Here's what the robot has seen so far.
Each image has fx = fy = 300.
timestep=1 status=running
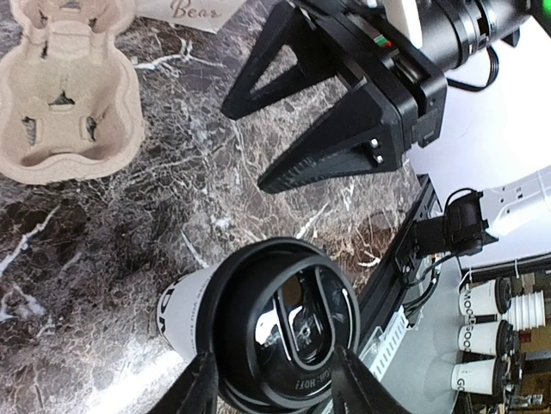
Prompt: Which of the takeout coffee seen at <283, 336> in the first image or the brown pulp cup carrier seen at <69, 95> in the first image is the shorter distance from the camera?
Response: The nearer one is the takeout coffee.

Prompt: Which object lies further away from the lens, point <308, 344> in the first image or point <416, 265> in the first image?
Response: That's point <416, 265> in the first image.

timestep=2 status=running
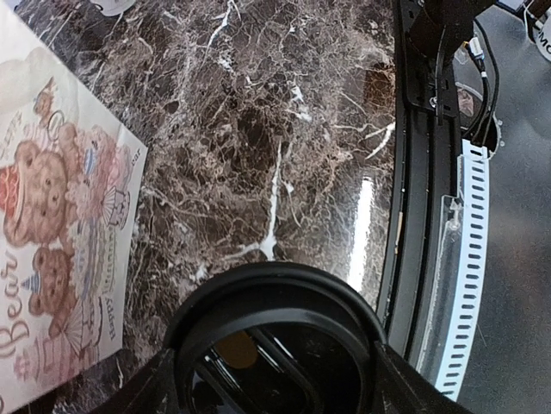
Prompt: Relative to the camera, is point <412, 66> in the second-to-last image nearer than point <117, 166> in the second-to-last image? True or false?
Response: True

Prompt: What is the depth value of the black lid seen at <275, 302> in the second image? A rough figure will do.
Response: Depth: 87 mm.

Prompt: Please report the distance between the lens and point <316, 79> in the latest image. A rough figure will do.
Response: I'd estimate 299 mm.

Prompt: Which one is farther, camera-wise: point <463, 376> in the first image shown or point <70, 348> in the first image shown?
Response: Point <463, 376> in the first image shown is the farther one.

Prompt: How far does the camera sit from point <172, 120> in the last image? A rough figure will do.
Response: Roughly 292 mm.

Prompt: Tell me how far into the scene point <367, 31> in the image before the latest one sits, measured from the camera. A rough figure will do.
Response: About 115 mm.

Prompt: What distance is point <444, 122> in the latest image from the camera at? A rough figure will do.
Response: 290 mm from the camera.

